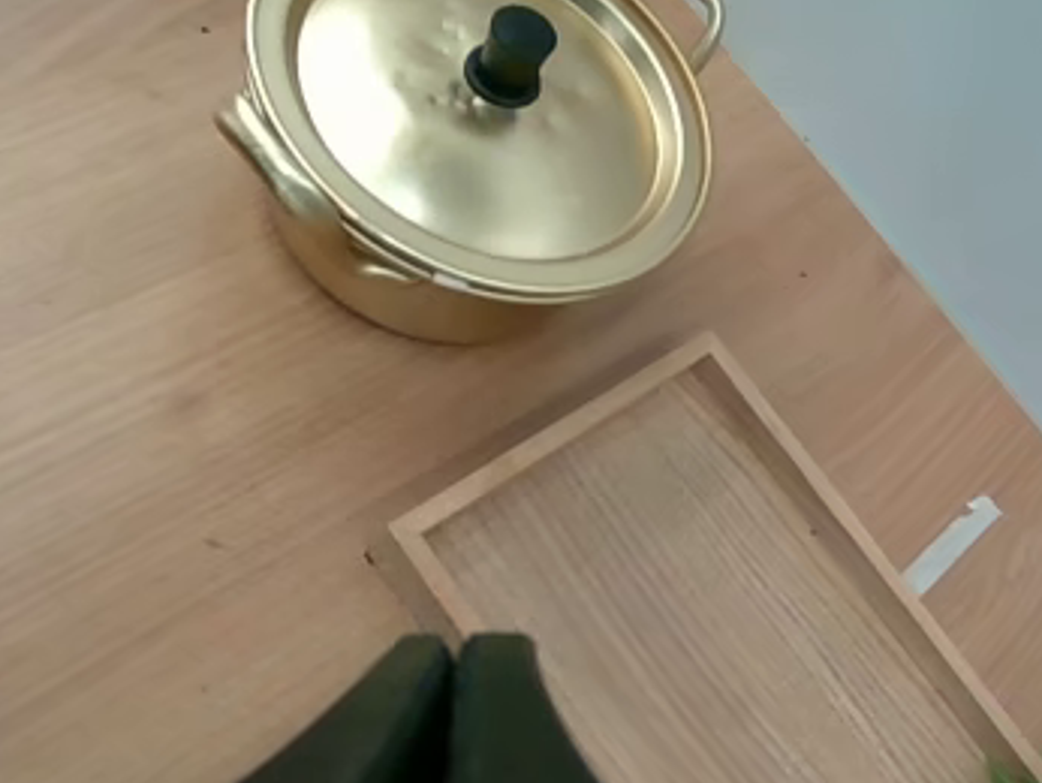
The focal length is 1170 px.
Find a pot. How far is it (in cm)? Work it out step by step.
Pixel: (471, 118)
Endpoints: (247, 80), (710, 177)
Apparent size = sqrt((710 - 247)^2 + (177 - 80)^2) = 473 px
Real size ≈ 16.5 cm
Distance = focal length * real size / apparent size = 1170 * 16.5 / 473 = 40.8 cm
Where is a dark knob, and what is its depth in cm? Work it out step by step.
Pixel: (504, 67)
Endpoints: (491, 99), (535, 11)
Apparent size = sqrt((535 - 491)^2 + (99 - 11)^2) = 98 px
Real size ≈ 3.3 cm
Distance = focal length * real size / apparent size = 1170 * 3.3 / 98 = 39.4 cm
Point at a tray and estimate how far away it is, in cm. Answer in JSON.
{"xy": [772, 706], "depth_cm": 40.9}
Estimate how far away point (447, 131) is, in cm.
38.7
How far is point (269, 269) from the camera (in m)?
0.419
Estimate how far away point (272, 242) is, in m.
0.423
